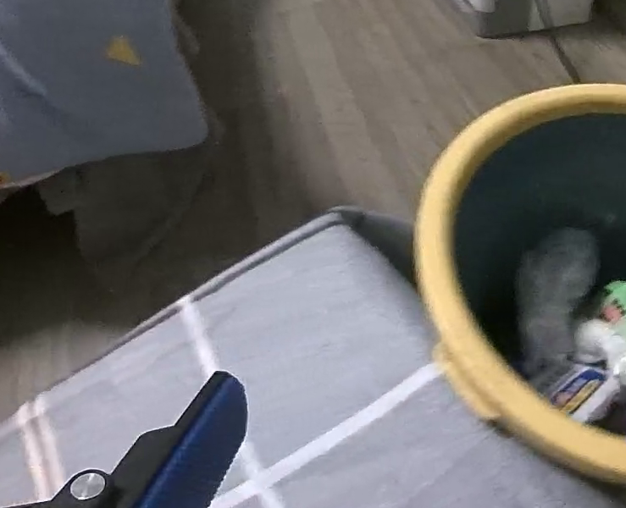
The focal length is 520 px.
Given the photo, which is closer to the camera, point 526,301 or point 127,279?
point 526,301

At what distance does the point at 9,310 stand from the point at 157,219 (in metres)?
0.271

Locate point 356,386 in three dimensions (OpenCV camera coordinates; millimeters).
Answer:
(19, 64, 246)

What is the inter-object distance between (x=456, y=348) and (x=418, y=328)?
44 mm

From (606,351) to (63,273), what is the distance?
66.0 centimetres

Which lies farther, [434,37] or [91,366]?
[434,37]

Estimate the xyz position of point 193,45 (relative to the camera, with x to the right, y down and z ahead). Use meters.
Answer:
(-0.195, -0.308, 0.737)

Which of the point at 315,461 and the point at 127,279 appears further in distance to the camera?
the point at 127,279

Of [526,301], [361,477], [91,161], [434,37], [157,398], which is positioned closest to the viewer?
[361,477]

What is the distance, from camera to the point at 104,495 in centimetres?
7.5

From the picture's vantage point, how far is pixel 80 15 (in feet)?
1.316

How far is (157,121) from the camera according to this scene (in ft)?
1.619

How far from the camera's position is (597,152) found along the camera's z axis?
0.314 m

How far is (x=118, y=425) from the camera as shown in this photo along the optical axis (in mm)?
264

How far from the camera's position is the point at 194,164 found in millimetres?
659

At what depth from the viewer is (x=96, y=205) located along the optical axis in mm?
580

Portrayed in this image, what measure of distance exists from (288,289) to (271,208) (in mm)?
376

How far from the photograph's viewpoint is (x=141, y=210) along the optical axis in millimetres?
628

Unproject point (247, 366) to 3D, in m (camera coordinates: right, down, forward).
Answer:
(-0.036, 0.058, 0.268)

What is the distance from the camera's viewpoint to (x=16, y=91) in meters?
0.419

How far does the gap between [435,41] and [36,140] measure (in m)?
0.657

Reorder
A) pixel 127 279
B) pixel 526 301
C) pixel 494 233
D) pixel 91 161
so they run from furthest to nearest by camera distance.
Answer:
1. pixel 127 279
2. pixel 91 161
3. pixel 526 301
4. pixel 494 233

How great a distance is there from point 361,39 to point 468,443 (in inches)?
31.28
